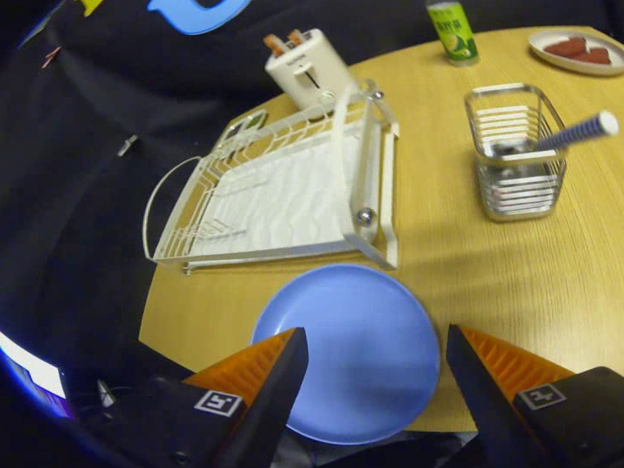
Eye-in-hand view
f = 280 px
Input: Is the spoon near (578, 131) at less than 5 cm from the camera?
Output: No.
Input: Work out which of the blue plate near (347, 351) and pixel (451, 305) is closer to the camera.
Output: Pixel (451, 305).
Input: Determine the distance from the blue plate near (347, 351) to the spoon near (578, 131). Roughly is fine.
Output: 27 cm.
